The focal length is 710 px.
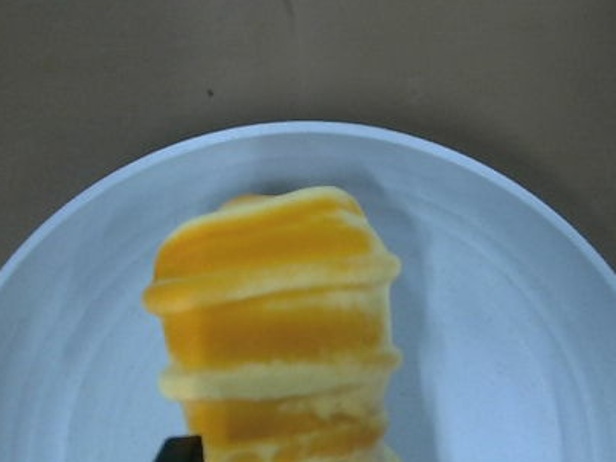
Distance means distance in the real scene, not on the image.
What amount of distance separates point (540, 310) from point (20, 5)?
7.02 inches

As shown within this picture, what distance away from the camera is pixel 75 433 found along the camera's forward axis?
0.215 metres

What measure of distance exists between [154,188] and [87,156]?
3.7 cm

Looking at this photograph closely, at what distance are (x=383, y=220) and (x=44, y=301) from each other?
96 millimetres

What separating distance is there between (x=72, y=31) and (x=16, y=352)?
95 mm

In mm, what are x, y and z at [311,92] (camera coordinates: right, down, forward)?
(1, -42, 211)

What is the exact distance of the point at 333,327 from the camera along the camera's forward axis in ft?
0.560

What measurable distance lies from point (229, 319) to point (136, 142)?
0.073 meters

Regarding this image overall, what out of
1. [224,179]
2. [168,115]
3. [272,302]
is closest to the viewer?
[272,302]

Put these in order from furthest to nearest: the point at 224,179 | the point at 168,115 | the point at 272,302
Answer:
the point at 168,115
the point at 224,179
the point at 272,302

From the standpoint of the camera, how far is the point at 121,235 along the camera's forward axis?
0.200 meters

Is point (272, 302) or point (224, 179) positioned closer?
point (272, 302)

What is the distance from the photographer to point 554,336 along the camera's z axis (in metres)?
0.200

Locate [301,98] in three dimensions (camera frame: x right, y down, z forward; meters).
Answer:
(-0.002, -0.040, 0.211)

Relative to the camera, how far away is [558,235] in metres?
0.185

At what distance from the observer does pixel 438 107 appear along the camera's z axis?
20.7cm

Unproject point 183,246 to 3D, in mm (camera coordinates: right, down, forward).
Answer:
(-31, 4, 180)

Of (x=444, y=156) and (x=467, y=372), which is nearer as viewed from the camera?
(x=444, y=156)

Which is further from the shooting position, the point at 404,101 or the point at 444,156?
the point at 404,101

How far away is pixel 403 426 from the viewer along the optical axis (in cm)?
21.0

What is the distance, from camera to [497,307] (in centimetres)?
20.4

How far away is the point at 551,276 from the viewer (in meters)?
0.193

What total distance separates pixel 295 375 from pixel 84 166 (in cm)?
9.7
